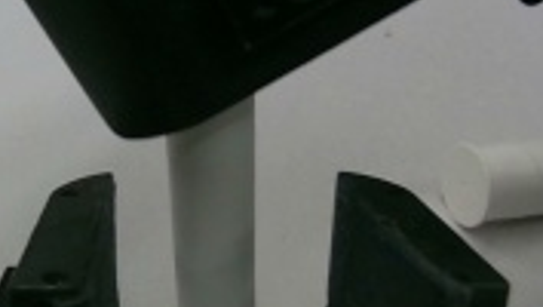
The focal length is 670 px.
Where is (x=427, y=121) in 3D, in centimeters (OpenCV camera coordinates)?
(6.0, -1.2, 27.5)

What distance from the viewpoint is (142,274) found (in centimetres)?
20.2

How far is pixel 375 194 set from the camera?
0.096 metres

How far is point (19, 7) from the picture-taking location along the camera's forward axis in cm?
32.1

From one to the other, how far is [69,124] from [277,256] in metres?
0.101

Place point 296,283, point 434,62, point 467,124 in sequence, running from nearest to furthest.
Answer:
point 296,283 < point 467,124 < point 434,62

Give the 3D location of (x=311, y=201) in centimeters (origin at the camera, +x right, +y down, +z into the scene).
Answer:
(1.3, 1.7, 23.4)

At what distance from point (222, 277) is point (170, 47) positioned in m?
0.042

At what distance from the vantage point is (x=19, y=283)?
0.071 meters

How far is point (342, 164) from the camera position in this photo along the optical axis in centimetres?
25.1

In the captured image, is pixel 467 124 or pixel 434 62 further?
pixel 434 62

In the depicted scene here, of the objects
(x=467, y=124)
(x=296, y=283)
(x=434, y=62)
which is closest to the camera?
(x=296, y=283)

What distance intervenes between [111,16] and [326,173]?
18.2 cm

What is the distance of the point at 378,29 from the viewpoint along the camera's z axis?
32.9 cm

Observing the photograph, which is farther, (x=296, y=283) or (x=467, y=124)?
(x=467, y=124)

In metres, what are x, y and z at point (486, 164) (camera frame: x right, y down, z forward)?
(0.065, 0.004, 0.217)

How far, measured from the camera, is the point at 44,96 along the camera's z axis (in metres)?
0.267

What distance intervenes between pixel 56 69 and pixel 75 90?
20 mm

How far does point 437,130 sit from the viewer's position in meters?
0.272

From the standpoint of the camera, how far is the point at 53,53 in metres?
0.292
